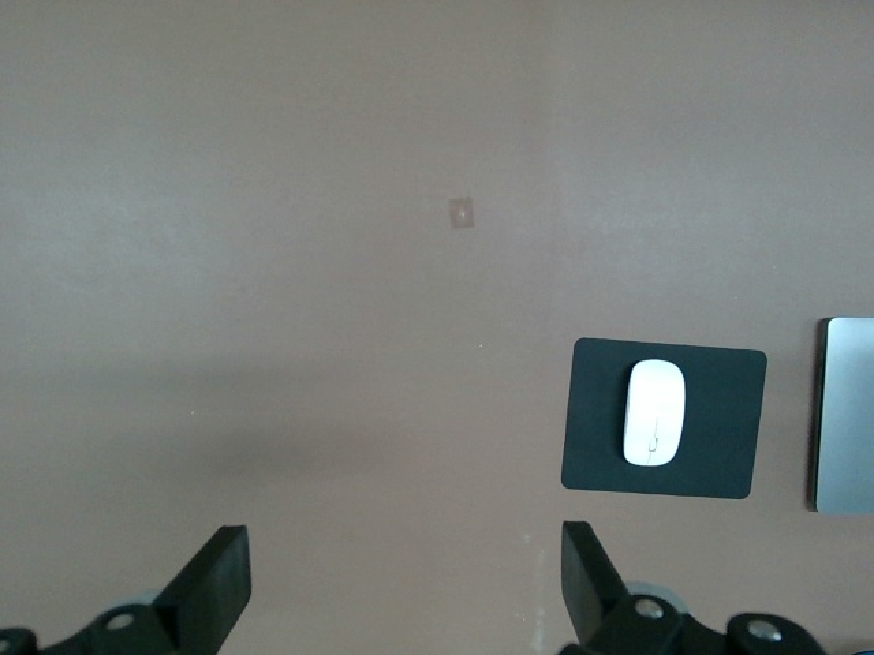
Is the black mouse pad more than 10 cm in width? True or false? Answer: True.
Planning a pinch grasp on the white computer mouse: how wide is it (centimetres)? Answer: 6.0
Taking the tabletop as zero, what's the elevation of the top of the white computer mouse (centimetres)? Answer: 2.2
